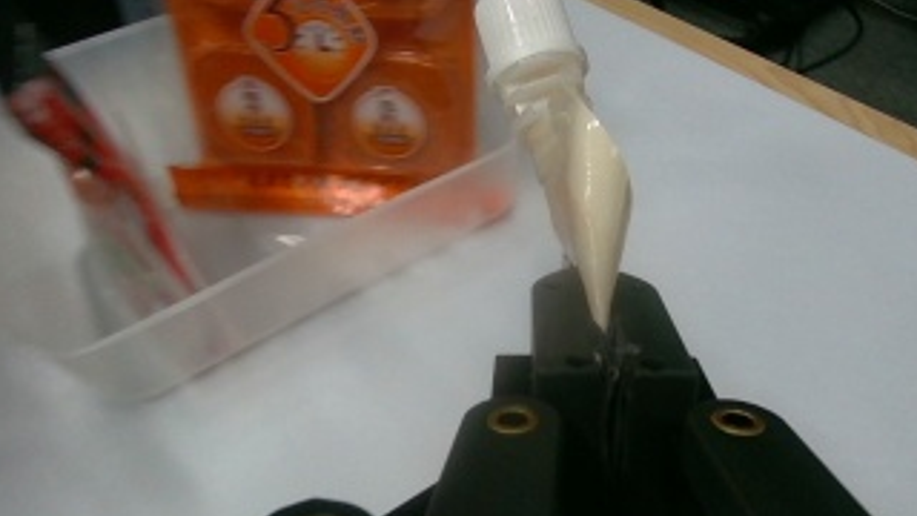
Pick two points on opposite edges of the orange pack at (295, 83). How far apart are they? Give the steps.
Real span ≈ 14.1 cm
Opposite edges: (187, 83), (474, 83)
Span in pixels = 474 - 187 = 287 px
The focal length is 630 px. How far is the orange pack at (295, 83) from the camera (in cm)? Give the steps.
Depth = focal length · real span / span in pixels = 630 · 14.1 / 287 = 31.0 cm
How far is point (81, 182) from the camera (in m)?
0.218
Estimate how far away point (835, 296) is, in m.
0.289
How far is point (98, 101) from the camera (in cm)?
30.2
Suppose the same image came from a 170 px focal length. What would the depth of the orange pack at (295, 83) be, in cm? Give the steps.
Depth = focal length · real span / span in pixels = 170 · 14.1 / 287 = 8.4 cm
